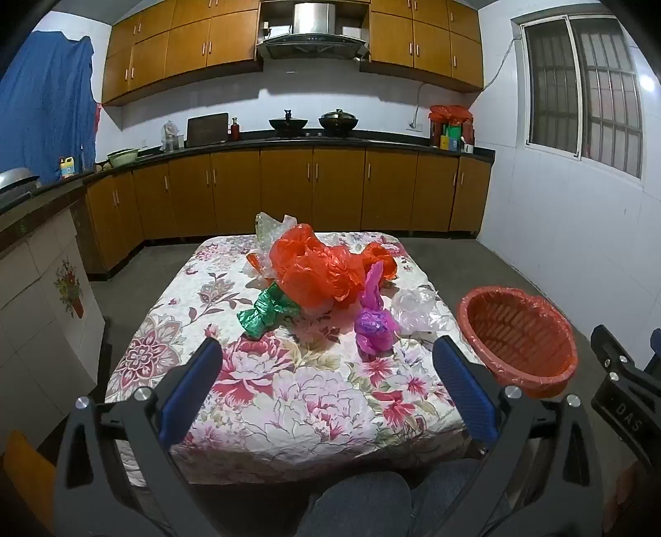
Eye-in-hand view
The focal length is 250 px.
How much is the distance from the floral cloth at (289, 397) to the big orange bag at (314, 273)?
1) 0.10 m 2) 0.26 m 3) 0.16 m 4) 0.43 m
3

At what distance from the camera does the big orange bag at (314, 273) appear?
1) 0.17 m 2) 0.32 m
2

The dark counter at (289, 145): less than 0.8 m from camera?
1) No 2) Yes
1

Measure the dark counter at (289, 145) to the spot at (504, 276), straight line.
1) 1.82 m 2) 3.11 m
1

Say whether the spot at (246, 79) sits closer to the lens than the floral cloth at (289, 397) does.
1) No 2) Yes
1

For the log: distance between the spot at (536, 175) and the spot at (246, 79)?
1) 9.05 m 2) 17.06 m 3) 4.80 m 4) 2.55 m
4

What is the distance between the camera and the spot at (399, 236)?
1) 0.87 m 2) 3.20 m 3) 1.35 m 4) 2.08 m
4

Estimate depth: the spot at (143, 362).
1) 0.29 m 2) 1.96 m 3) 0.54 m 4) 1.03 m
1

